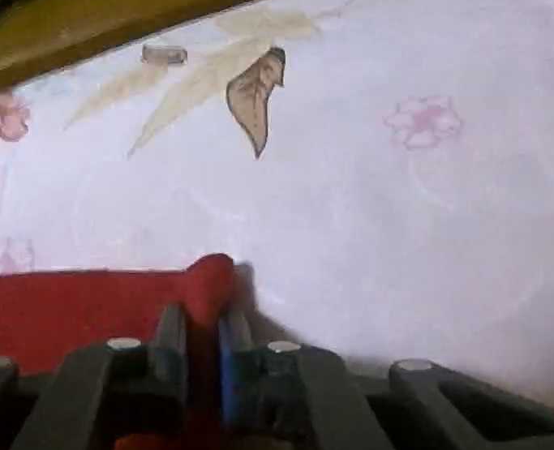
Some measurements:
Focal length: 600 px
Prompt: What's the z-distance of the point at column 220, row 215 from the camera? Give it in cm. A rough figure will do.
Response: 20

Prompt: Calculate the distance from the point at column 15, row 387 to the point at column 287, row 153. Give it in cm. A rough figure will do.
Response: 15

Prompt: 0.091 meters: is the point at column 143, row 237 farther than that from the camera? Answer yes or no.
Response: yes

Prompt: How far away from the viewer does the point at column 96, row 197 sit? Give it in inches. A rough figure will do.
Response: 9

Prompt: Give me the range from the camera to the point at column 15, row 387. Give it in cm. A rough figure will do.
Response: 8

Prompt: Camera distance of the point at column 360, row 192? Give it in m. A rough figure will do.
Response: 0.19

